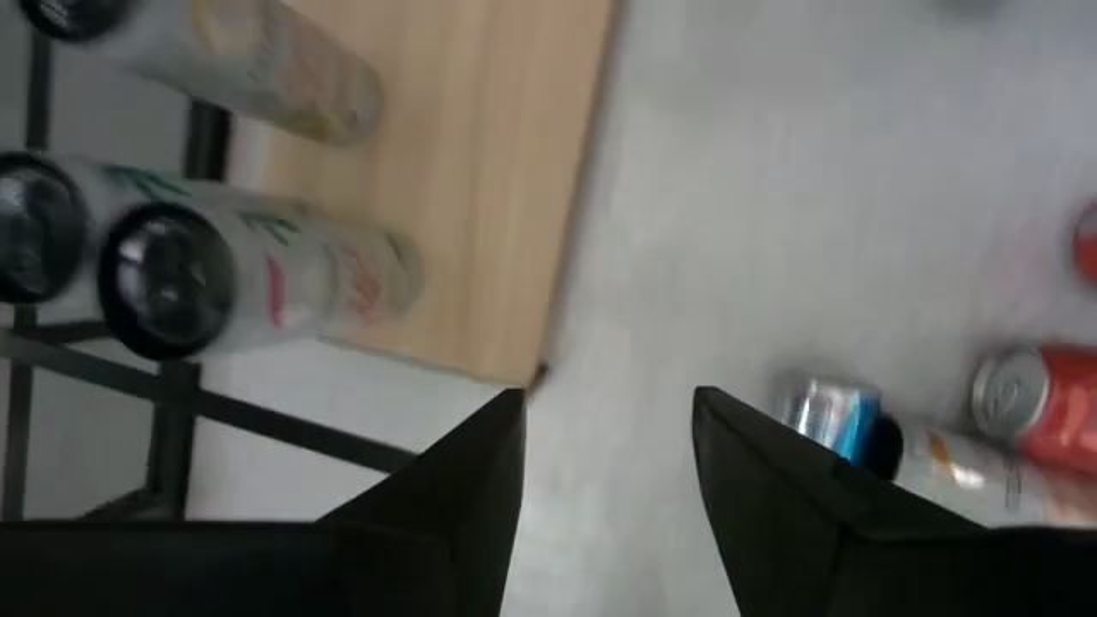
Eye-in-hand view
> If the image were flipped left-to-right, on which side of the tall can at pixel (227, 280) would the blue-and-silver can at pixel (828, 405) be, right or left?
[1] left
[2] right
[1]
> Is it false that the tall can at pixel (227, 280) sits right of the photo's centre?
[1] no
[2] yes
[2]
> Were the red can at pixel (1034, 393) swapped with the blue-and-silver can at pixel (828, 405), would the red can at pixel (1034, 393) move toward the right side of the frame?
[1] no
[2] yes
[1]
> Cropping away the half of the image without the red can at pixel (1034, 393), which half would be kept, right or left?
[1] left
[2] right
[2]
> For the tall can at pixel (227, 280) and the blue-and-silver can at pixel (828, 405) to be equally far from the camera by moving only the blue-and-silver can at pixel (828, 405), should the blue-and-silver can at pixel (828, 405) go away from the camera or toward the camera?
[1] toward the camera
[2] away from the camera
[1]
> If someone said the tall can at pixel (227, 280) is farther from the camera than the red can at pixel (1034, 393), would they be right or wrong?
[1] wrong
[2] right
[1]
